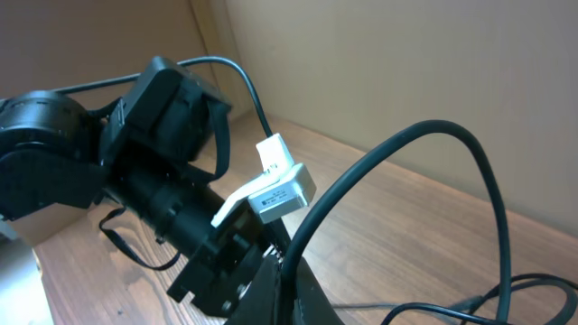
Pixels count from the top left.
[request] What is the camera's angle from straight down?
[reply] about 50 deg
